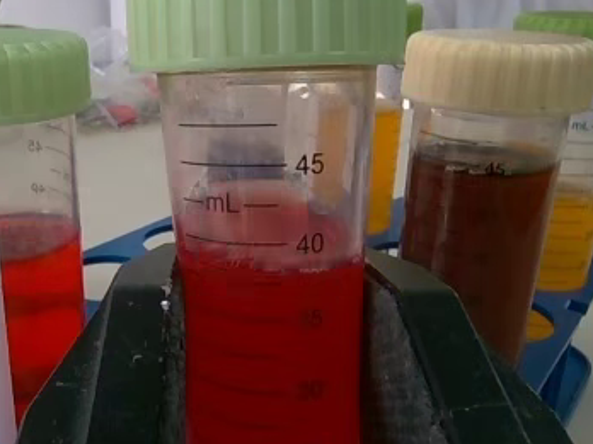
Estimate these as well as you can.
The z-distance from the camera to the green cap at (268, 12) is 0.068m.
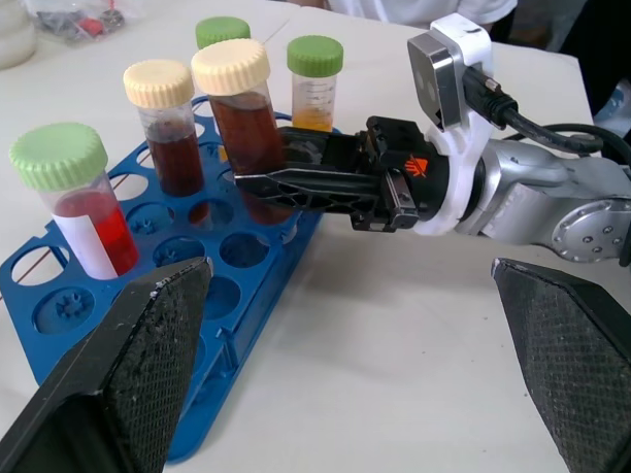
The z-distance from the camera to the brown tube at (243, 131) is 0.196m.
